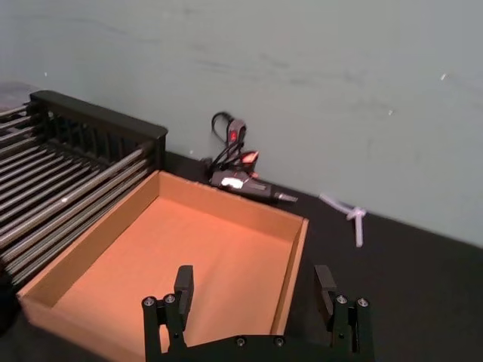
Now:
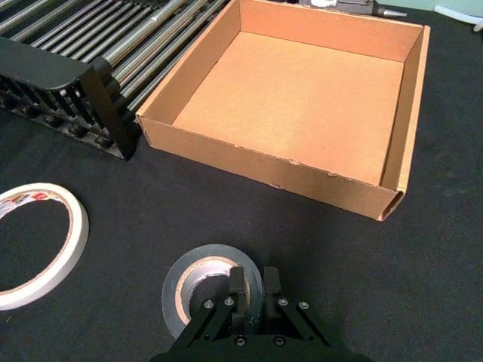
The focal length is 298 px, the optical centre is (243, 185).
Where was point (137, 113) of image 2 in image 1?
[19, 293]
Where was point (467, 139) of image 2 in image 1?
hidden
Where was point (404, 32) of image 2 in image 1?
[289, 221]
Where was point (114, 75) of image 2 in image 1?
[2, 255]
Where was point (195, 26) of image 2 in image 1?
[109, 198]
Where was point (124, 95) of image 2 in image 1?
[11, 271]
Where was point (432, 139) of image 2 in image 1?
[309, 324]
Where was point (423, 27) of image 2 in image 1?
[302, 220]
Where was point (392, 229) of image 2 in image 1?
out of view
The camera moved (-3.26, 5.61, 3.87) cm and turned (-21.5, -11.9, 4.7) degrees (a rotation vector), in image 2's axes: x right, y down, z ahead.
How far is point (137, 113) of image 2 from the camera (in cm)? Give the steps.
In image 1: (19, 293)
Lens distortion: small
Corrected for the turn = (19, 293) rotated by (21.5, 11.9, -4.7) degrees = (118, 184)
Disparity in y = 184 - 113 = 71 px
Pixels from centre = 184 - 185 = -1 px
Depth = (focal length * move down - pixels from centre * move ahead) / disparity = (298 * 5.61 - (-1) * 3.87) / 71 = (1671.78 - (-3.87)) / 71 = 1675.65 / 71 = 23.6 cm
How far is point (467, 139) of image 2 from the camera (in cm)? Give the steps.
In image 1: hidden, so can't triangulate
Depth by eye: about 25.2 cm
